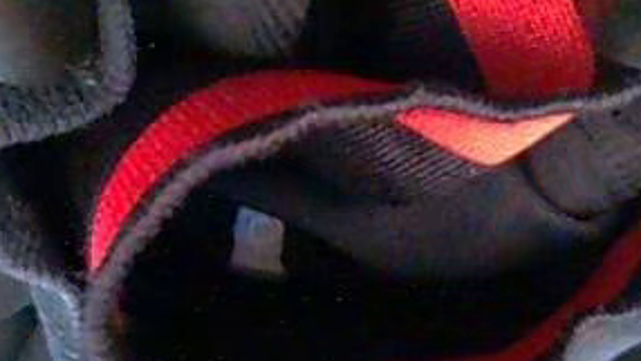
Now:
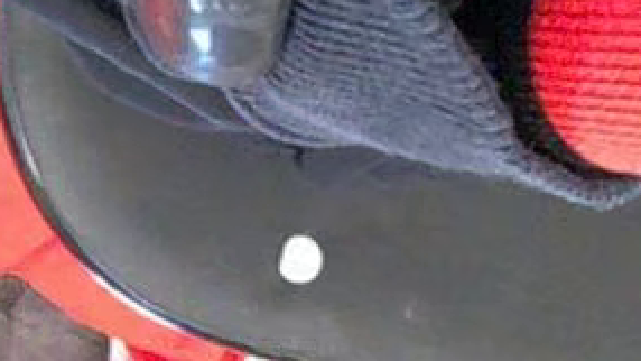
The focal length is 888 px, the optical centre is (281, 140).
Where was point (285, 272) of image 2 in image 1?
out of view
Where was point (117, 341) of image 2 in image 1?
out of view
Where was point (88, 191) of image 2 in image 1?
out of view
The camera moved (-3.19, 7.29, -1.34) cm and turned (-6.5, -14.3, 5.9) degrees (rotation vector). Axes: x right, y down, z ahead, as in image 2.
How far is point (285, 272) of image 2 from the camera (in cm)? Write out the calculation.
Same point in image 1: out of view, so can't triangulate
Estimated depth ≈ 38.1 cm
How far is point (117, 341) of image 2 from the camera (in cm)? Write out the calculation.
Same point in image 1: out of view, so can't triangulate
Estimated depth ≈ 87.0 cm
